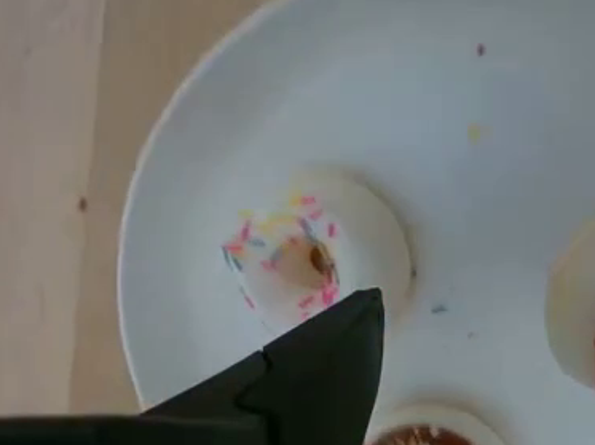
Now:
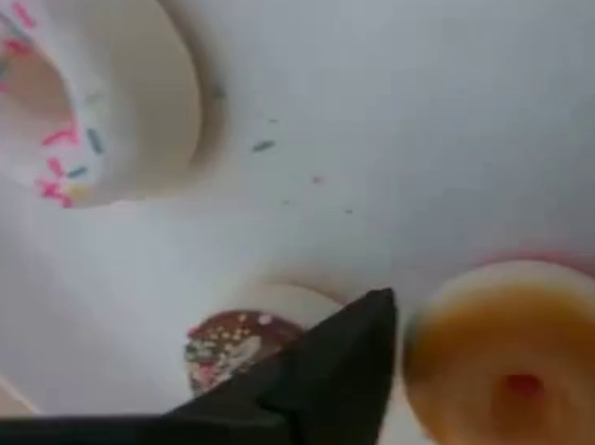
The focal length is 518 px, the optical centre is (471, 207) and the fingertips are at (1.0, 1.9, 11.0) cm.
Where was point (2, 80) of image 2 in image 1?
[279, 264]
